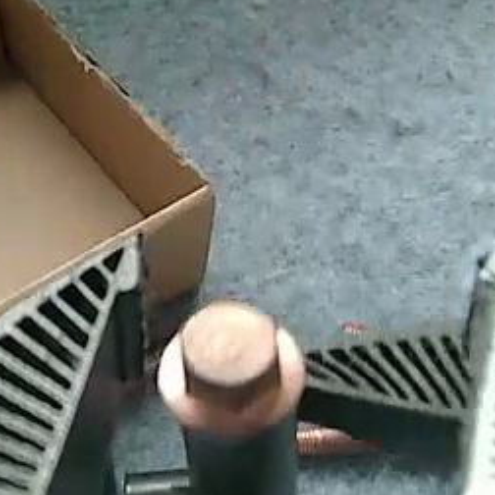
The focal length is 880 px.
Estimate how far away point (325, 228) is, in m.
0.341
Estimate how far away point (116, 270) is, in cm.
12.2
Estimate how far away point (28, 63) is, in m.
0.380
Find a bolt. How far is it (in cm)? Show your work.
Position in the image: (230, 362)
Edge pixels: (224, 300), (235, 410)
Size in the image = √((235 − 224)² + (410 − 300)²) = 111 px
True size ≈ 1.6 cm
Distance from the camera = focal length × true size / size in the image = 880 × 1.6 / 111 = 12.7 cm
